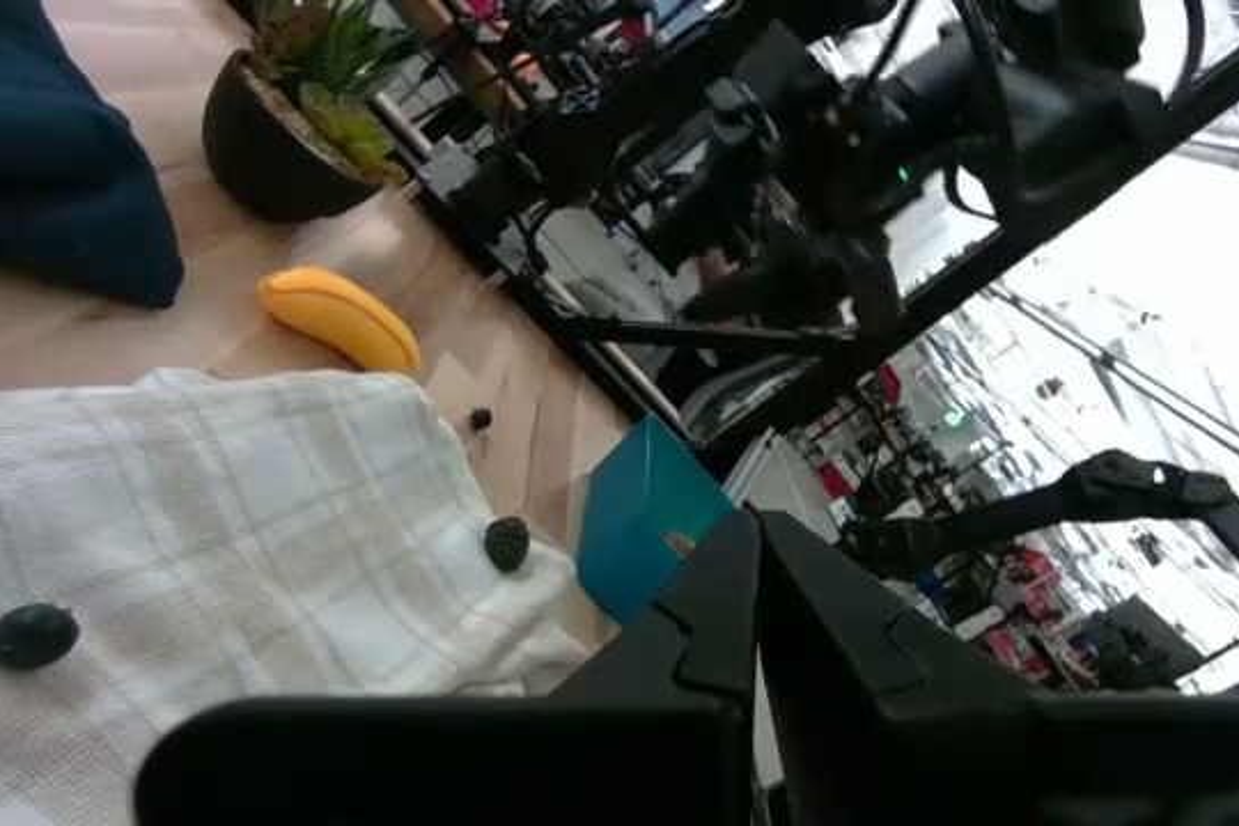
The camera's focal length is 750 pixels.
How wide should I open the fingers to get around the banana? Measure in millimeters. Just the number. 35
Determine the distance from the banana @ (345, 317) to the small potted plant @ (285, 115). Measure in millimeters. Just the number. 125
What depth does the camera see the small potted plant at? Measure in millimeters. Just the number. 418
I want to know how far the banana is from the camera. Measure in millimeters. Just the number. 403
